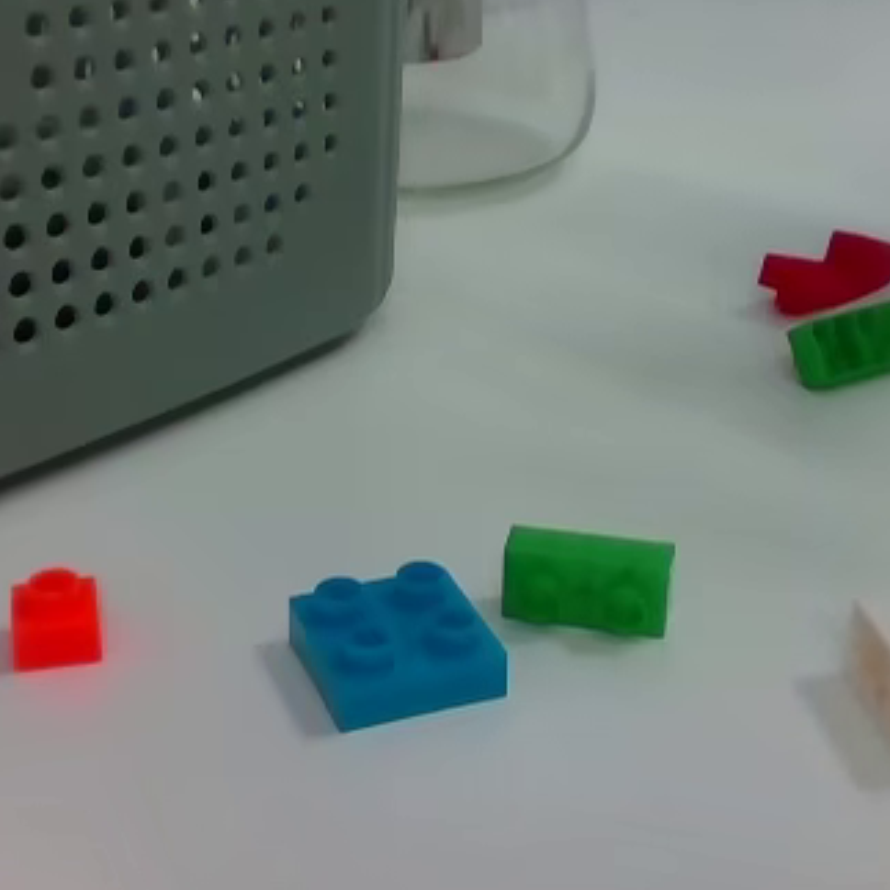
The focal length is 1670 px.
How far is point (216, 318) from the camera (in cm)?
39.2
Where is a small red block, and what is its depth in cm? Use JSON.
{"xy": [56, 607], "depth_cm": 30.9}
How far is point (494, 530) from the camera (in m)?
0.36
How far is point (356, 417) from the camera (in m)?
0.41
